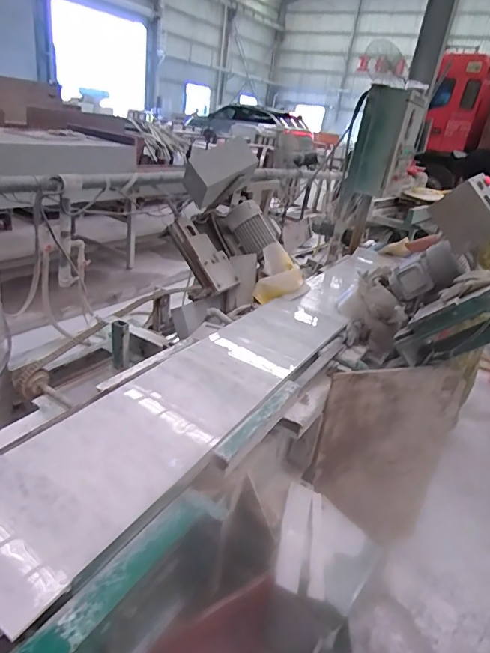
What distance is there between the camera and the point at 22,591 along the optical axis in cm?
59.6

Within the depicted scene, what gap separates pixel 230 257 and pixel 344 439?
84.5 centimetres

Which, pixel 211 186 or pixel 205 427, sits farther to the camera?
pixel 211 186

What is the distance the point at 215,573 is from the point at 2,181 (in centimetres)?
177.6

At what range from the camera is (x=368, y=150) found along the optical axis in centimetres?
216.3

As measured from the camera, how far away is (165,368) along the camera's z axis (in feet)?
3.744

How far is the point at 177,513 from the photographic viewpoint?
77.5 cm

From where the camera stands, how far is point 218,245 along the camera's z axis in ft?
5.698

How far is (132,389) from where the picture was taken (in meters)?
1.052

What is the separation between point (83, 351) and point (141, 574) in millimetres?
1684

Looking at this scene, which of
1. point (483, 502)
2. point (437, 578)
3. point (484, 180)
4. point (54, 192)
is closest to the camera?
point (484, 180)

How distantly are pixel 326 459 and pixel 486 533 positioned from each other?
2.925 feet

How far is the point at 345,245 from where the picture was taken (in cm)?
269.0

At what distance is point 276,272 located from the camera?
5.541 feet

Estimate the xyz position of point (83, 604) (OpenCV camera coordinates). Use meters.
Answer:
(-0.236, 0.406, 0.621)

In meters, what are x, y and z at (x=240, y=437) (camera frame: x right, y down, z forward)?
(-0.009, 0.248, 0.949)

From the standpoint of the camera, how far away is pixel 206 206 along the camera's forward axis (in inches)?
66.04

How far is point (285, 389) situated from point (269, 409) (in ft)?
0.338

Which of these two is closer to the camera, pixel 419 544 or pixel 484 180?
pixel 484 180

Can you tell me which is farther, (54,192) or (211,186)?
(54,192)

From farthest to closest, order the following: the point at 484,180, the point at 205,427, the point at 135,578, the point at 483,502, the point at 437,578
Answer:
the point at 483,502, the point at 437,578, the point at 484,180, the point at 205,427, the point at 135,578

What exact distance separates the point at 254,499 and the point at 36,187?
5.672 ft

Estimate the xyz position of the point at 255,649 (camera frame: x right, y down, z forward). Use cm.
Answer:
(2.5, 80.7, 106.2)
